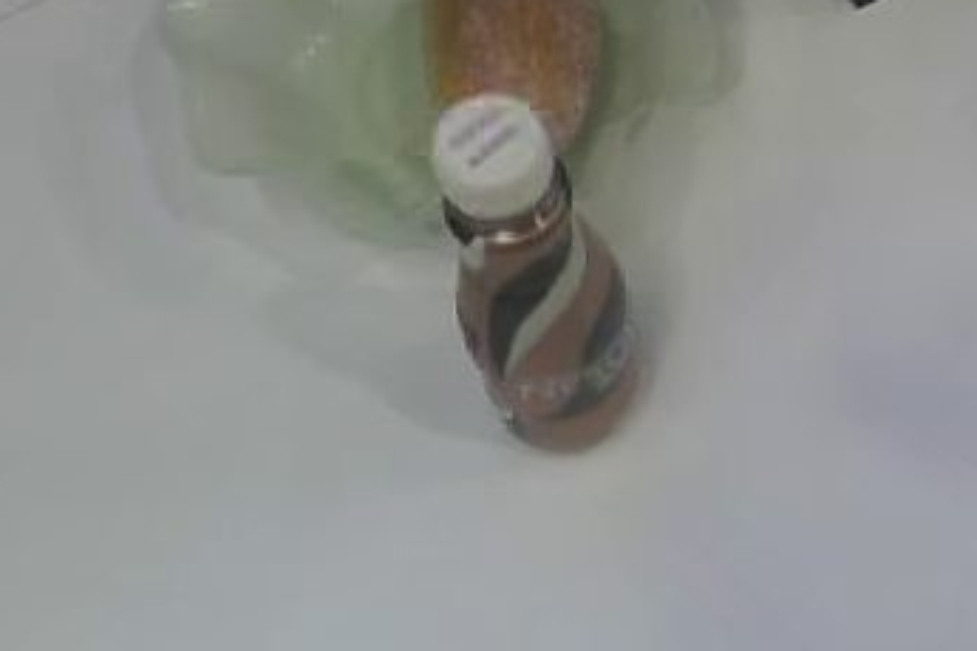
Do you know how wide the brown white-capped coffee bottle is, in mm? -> 50 mm
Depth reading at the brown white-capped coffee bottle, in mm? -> 425 mm
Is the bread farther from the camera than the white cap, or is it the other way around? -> The bread
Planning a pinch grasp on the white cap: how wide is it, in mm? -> 34 mm
